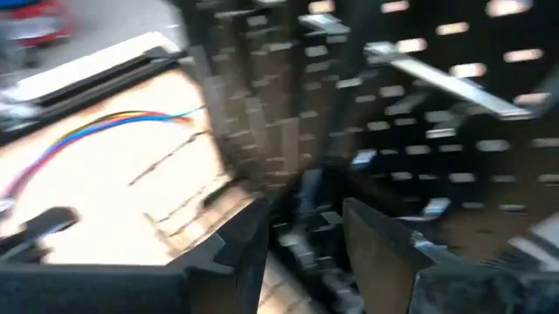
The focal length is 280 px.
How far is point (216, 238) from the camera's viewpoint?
0.070 metres

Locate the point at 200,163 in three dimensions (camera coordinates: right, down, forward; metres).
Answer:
(-0.139, 0.009, 0.496)

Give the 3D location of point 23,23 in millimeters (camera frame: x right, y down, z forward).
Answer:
(-1793, -940, 1966)

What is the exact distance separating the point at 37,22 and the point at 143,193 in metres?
2.410

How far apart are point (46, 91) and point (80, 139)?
168mm

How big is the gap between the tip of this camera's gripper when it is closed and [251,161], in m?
0.216

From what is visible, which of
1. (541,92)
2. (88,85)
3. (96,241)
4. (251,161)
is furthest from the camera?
(88,85)

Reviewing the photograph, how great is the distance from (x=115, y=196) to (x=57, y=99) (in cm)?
28.4

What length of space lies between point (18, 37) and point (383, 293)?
2807mm

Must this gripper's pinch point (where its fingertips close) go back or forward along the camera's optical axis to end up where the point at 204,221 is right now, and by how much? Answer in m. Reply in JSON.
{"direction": "forward", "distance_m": 0.320}

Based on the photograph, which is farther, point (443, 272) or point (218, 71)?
point (218, 71)

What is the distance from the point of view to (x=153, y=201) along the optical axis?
0.448m

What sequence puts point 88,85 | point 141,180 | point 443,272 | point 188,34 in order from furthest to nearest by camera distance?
point 88,85 > point 141,180 > point 188,34 > point 443,272

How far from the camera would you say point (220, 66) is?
0.809 ft

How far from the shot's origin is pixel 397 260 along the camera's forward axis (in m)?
0.067

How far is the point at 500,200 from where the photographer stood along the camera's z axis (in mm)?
141

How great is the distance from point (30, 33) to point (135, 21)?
27.89 inches

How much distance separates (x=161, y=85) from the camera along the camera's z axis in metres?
0.624

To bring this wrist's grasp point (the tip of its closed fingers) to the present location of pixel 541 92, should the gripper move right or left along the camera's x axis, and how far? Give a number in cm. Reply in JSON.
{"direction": "right", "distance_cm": 8.9}

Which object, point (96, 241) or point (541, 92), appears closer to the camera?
point (541, 92)

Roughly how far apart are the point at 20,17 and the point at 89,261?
96.40 inches

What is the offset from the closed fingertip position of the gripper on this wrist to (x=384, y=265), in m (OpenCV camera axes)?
(0.017, 0.009, -0.036)

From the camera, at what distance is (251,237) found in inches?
2.80

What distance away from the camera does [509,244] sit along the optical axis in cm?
15.1

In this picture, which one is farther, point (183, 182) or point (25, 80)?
point (25, 80)

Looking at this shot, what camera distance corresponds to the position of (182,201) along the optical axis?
450 mm

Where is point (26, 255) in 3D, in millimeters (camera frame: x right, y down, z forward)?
(-250, 97, 277)
